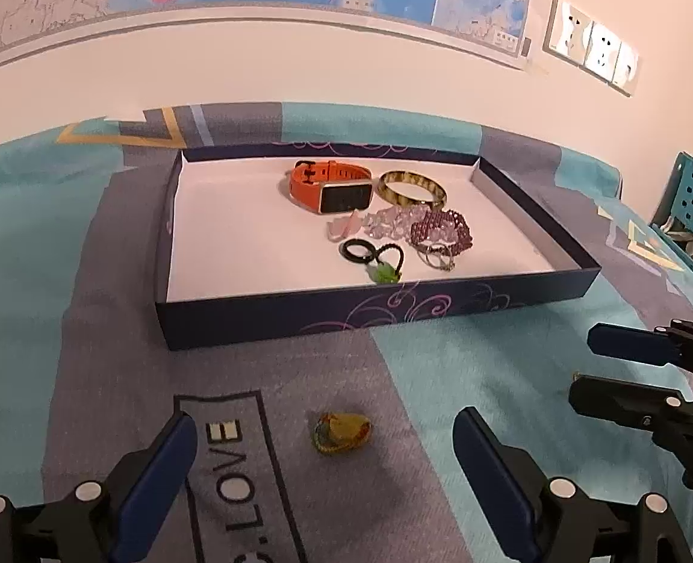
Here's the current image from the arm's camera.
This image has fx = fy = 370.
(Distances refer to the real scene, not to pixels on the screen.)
The point at (182, 30) and the point at (347, 167) sit about 221 millimeters from each other.
The point at (304, 172) is at a depth of 299 millimeters.
The real-world distance between the point at (304, 172) and the point at (153, 223) is approximately 129 millimeters.
Measured from the camera, the closer of the point at (52, 409) and the point at (182, 30) is the point at (52, 409).
The point at (347, 167) appears at a camera distance of 305 millimeters.
Between the point at (153, 223) and the point at (161, 173), the one more in the foreground is the point at (153, 223).
The range from the camera to the point at (388, 273) is 221 millimeters.
A string stretched from the point at (161, 173) to the point at (388, 273) would measure 222 millimeters.
